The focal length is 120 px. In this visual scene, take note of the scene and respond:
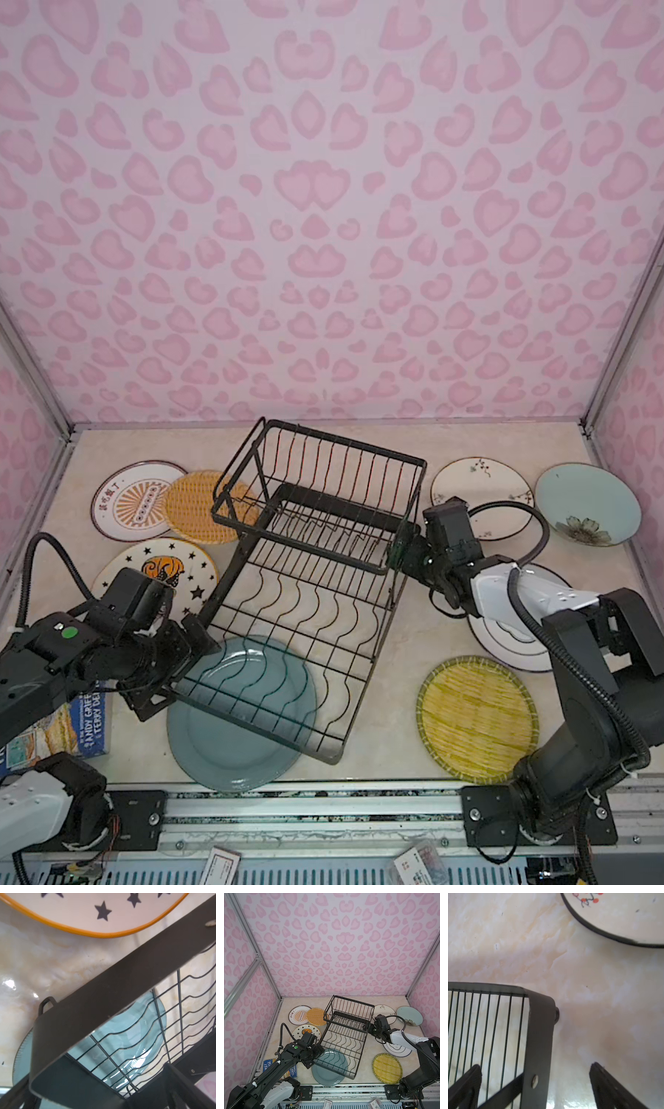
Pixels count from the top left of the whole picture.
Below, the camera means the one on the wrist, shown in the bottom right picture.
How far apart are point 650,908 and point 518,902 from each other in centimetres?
15.5

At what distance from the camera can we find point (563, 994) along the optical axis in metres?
0.139

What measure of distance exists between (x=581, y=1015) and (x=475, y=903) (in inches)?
10.39

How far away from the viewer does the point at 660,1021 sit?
113 mm

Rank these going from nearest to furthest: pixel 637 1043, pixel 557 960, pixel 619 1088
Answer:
1. pixel 619 1088
2. pixel 637 1043
3. pixel 557 960

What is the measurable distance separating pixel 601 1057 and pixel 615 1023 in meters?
0.033

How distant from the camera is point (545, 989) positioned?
0.479 ft

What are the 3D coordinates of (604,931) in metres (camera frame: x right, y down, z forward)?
(0.046, -0.065, 0.130)

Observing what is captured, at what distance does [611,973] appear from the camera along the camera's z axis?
4.97 inches

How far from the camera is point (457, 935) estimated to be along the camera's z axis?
216mm

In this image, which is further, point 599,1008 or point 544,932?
point 544,932

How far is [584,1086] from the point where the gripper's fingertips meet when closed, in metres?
0.063

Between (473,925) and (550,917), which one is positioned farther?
(473,925)

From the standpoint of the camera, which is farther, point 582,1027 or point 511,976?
point 511,976

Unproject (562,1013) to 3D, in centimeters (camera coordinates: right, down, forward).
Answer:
(0.6, 1.3, 13.8)

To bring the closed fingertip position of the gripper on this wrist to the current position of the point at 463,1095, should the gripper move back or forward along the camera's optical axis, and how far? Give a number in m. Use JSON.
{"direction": "back", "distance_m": 0.027}

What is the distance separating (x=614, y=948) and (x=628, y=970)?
0.077 feet

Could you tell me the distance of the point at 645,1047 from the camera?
11.5 cm

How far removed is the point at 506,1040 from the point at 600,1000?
0.123 metres

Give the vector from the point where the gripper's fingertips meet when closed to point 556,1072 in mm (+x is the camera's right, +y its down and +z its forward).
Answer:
(17, 23, 43)

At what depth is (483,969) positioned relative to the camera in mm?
182

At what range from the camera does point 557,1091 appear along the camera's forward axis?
133 millimetres

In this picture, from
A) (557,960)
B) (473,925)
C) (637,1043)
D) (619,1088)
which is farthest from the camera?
(473,925)

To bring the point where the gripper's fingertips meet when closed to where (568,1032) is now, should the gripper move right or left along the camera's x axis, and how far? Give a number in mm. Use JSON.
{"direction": "right", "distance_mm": 30}

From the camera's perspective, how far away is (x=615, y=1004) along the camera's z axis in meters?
0.123

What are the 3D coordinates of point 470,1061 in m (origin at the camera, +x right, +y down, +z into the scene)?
(-0.138, 0.092, 0.174)

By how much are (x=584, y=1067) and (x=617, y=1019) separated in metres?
0.055
